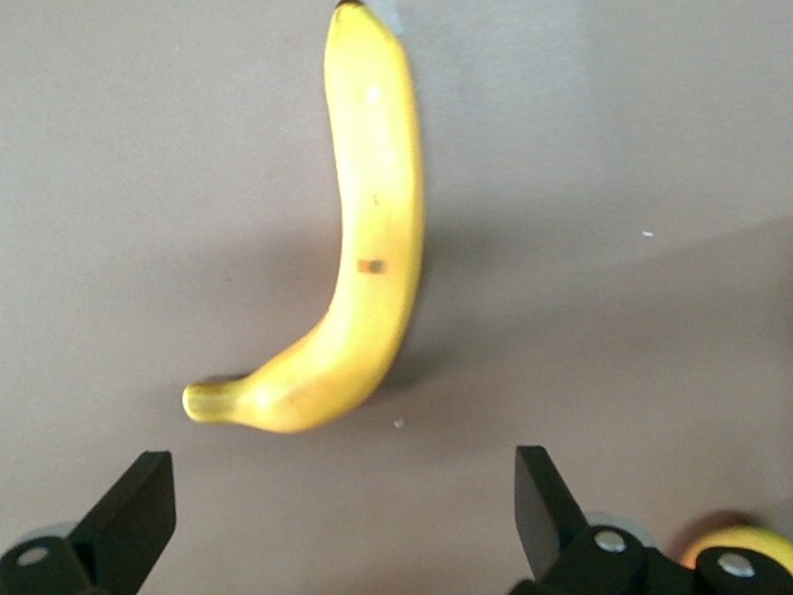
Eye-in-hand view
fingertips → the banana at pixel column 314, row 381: 7.7 centimeters
